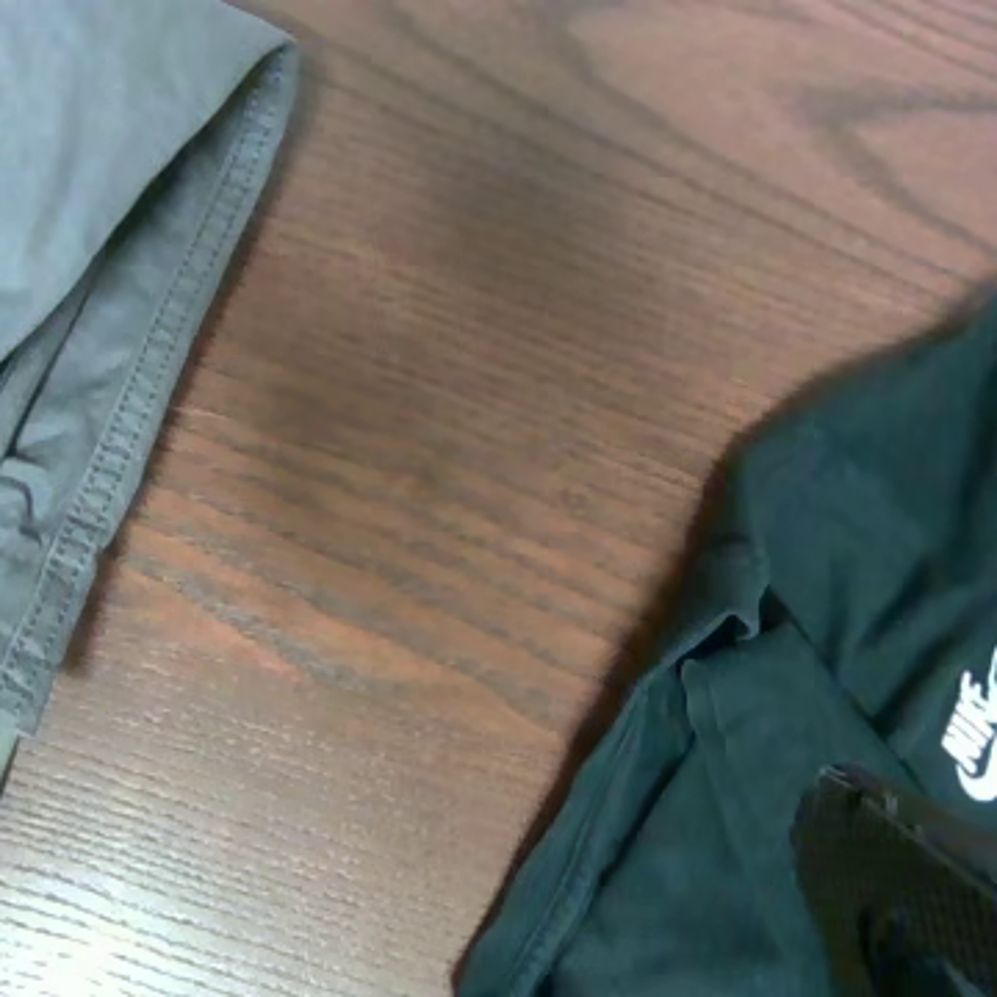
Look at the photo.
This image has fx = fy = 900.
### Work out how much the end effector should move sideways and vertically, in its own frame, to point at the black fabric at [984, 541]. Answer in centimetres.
20.1 centimetres right; 7.1 centimetres down

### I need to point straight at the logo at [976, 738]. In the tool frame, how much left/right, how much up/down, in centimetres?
19.3 centimetres right; 12.4 centimetres down

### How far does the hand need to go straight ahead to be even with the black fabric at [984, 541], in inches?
7.5 inches

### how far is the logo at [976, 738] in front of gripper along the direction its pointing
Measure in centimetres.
15.5 centimetres

